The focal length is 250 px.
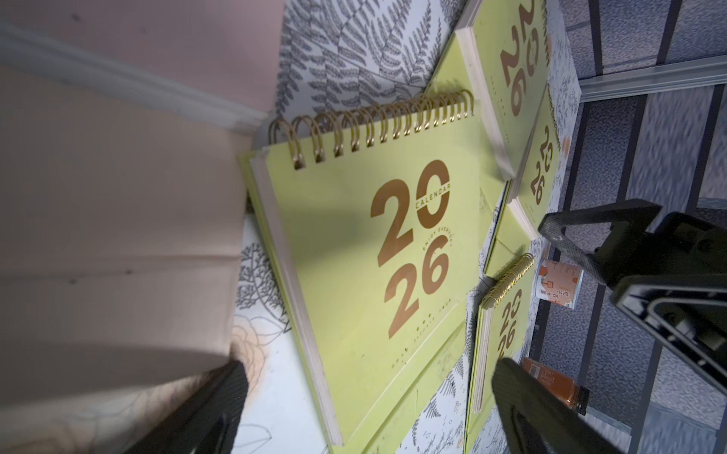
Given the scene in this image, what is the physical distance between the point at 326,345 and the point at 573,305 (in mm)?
525

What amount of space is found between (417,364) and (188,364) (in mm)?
154

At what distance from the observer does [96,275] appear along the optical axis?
6.3 centimetres

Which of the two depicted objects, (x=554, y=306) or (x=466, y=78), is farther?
(x=554, y=306)

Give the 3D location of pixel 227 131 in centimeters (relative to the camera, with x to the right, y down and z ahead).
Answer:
(-4.2, -2.7, 7.7)

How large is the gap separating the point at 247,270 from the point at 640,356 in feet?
2.41

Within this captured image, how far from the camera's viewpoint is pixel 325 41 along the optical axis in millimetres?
101

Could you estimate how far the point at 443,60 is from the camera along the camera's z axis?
0.501 ft

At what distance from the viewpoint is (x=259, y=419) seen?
0.11 m

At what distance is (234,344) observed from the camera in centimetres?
9.5

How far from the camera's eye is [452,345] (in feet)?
0.75

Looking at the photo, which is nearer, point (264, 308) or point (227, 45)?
point (227, 45)

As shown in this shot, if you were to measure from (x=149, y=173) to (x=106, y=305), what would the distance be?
0.03 metres

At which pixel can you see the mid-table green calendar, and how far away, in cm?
(373, 256), 12.2 cm

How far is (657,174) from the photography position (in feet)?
1.61

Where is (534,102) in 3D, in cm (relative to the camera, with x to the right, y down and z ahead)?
(17.0, -11.7, 26.0)

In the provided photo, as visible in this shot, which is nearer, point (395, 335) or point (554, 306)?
point (395, 335)

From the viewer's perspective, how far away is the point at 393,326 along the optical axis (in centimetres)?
14.5
